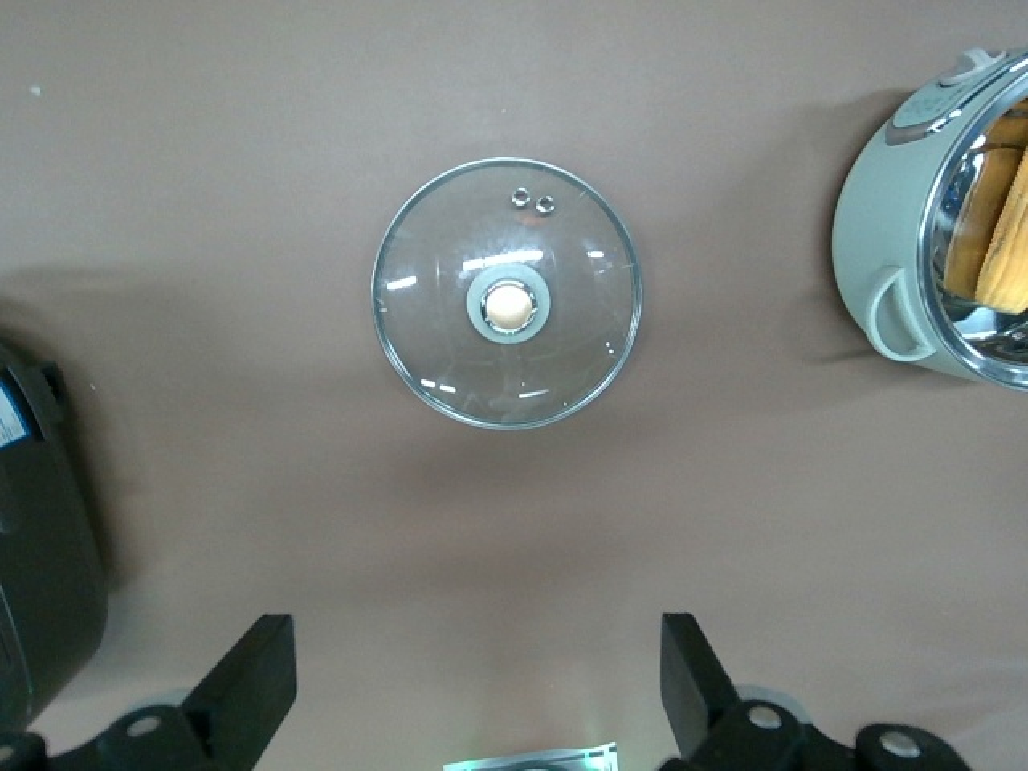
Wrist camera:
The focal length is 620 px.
To pan the camera from the rice cooker at [929, 233] toward the lid at [508, 289], which way should it not turn, left or right?
right

From the camera's view, the lid at [508, 289] is on which side of the rice cooker at [929, 233]: right or left?
left

